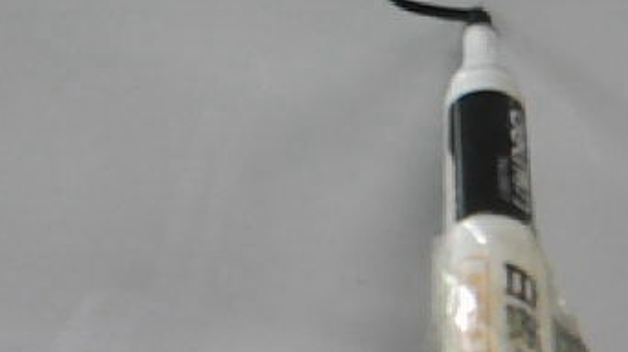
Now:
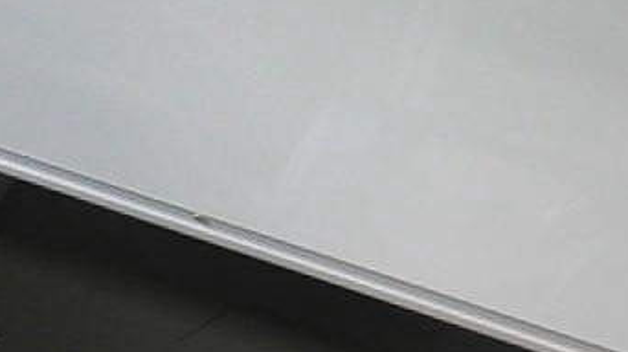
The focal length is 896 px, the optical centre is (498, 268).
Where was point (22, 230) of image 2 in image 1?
out of view
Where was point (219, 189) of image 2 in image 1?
out of view
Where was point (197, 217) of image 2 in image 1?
out of view
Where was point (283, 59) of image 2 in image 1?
out of view
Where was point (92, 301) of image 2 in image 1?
out of view
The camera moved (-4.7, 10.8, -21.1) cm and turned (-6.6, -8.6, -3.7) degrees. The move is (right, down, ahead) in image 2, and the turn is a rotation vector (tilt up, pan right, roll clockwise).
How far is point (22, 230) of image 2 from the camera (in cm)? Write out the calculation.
Match in image 1: out of view, so can't triangulate
Depth by eye ≈ 123.7 cm
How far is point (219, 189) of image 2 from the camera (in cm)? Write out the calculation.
Match in image 1: out of view, so can't triangulate
Depth by eye ≈ 53.0 cm
